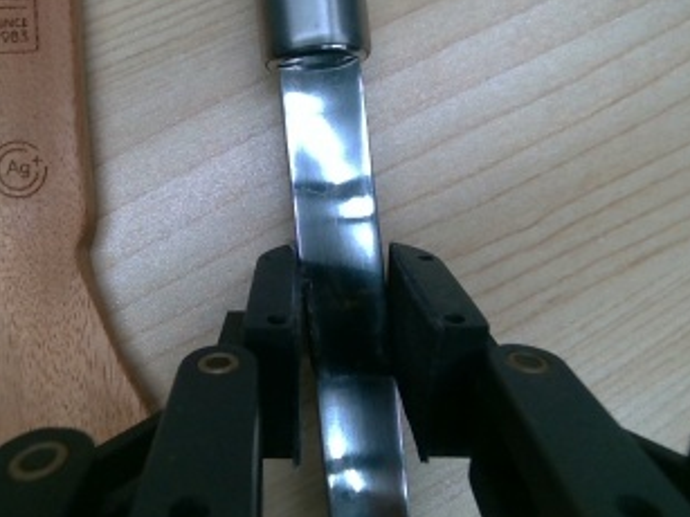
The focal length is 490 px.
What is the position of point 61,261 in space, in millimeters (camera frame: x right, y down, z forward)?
(-59, 1, 96)

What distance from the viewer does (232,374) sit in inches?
2.61

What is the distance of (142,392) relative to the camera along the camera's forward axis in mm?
102

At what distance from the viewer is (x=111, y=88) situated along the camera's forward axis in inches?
4.07

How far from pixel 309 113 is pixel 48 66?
56 mm

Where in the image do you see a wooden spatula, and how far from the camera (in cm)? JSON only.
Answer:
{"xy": [30, 268], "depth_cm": 9.5}

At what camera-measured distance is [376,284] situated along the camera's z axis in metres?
0.09

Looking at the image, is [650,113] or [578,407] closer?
[578,407]

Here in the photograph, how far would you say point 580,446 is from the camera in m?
0.06

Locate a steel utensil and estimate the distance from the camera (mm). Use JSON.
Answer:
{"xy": [336, 214], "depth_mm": 87}

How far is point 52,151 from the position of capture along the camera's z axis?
0.309ft

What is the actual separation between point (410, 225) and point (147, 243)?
6.0 centimetres

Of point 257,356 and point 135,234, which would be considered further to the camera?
point 135,234

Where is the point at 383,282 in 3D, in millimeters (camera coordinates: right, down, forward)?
(7, 4, 90)

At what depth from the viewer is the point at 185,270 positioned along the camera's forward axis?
0.352ft

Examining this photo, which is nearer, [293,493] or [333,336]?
[333,336]

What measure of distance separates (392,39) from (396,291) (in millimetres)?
61

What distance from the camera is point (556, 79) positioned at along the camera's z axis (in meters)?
0.12

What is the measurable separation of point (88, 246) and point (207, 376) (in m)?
0.06
